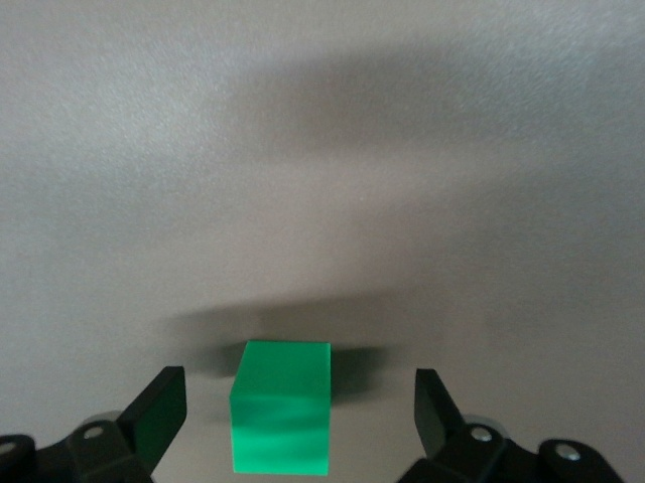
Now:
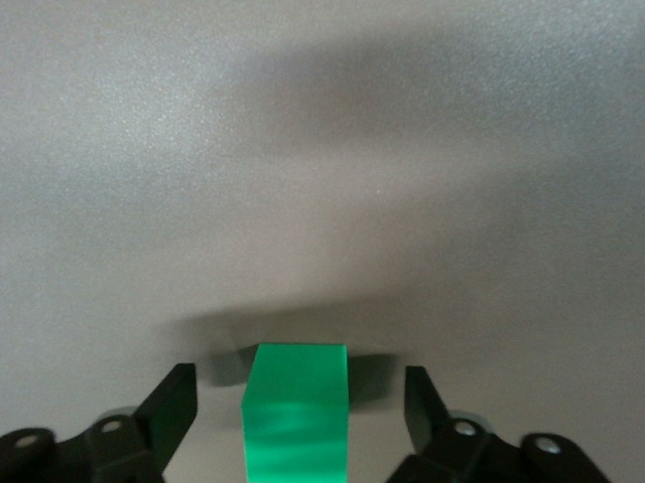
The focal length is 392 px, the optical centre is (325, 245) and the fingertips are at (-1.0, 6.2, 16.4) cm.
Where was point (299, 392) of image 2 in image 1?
[284, 386]
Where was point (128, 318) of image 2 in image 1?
[122, 315]
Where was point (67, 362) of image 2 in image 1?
[61, 357]
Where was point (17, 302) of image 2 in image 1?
[15, 298]
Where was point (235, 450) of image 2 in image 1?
[223, 443]
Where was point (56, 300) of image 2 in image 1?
[53, 296]
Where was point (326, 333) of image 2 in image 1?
[311, 331]
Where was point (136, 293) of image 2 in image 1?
[131, 291]
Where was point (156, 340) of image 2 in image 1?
[149, 336]
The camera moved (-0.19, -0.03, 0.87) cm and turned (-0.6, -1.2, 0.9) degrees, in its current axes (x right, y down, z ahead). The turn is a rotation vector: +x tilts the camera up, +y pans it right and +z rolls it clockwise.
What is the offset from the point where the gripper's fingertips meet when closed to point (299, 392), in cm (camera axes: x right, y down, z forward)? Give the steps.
Same point in image 1: (284, 386)
Lens distortion: small
Without the rotation = (284, 386) rotated by (0.6, 1.2, -0.9) degrees = (295, 382)
Disparity in y = 382 - 392 = -10 px
Pixels from centre = 382 - 245 = 137 px
Depth = (focal length × move down - pixels from centre × move ahead) / disparity = (392 × (-0.03) - 137 × 0.87) / (-10) = (-11.76 - 119.19) / (-10) = -130.95 / (-10) = 13.1 cm
Right of the camera = (x - centre x) × depth / focal length = (299 - 325) × 13.1 / 392 = -0.9 cm
Down from the camera = (y - centre y) × depth / focal length = (392 - 245) × 13.1 / 392 = 4.9 cm
From the fingertips = (right, down, depth) - fingertips = (-0.9, 4.9, 13.1) - (-1.0, 6.2, 16.4) = (0.1, -1.3, -3.3) cm
Would closing now pinch that exact spot? maybe
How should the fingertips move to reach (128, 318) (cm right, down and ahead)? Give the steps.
Same point in image 1: (122, 315)
Lens distortion: small
Without the rotation = (122, 315) rotated by (0.6, 1.2, -0.9) degrees = (134, 313)
Disparity in x = 134 - 128 = 6 px, too small to triangulate
Depth ≈ 14.9 cm
Right of the camera = (x - centre x) × depth / focal length = (128 - 325) × 14.9 / 392 = -7.5 cm
Down from the camera = (y - centre y) × depth / focal length = (318 - 245) × 14.9 / 392 = 2.8 cm
From the fingertips = (right, down, depth) - fingertips = (-7.5, 2.8, 14.9) - (-1.0, 6.2, 16.4) = (-6.5, -3.4, -1.5) cm
Would closing now pinch that exact spot? no
